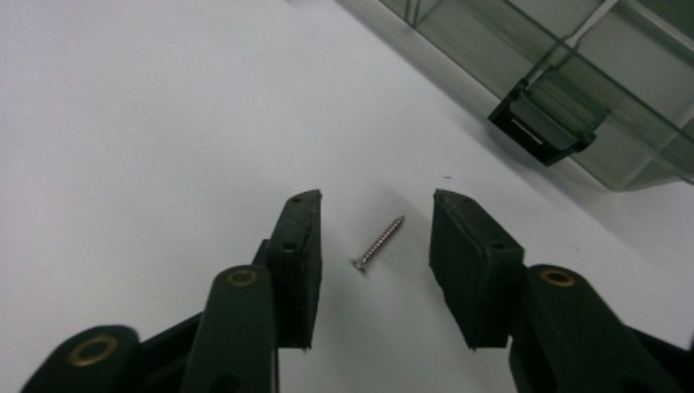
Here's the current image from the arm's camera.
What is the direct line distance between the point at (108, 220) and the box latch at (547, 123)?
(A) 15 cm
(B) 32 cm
(A) 15 cm
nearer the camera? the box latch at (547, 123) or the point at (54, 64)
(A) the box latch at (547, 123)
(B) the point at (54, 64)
(A) the box latch at (547, 123)
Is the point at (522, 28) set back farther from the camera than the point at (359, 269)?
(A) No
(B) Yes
(A) No
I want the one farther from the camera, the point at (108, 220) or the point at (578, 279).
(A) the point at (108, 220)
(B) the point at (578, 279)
(A) the point at (108, 220)
